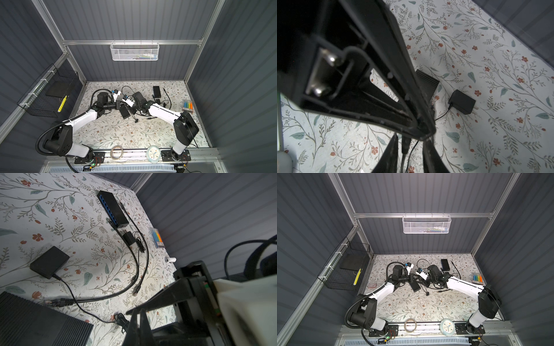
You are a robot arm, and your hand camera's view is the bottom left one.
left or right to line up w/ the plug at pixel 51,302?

left

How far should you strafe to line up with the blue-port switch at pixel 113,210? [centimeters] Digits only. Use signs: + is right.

-9.4

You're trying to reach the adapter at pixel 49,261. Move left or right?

left

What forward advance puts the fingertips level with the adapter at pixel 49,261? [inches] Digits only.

4.0

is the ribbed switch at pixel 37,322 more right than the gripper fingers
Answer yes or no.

no

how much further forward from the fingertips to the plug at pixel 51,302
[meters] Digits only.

0.063

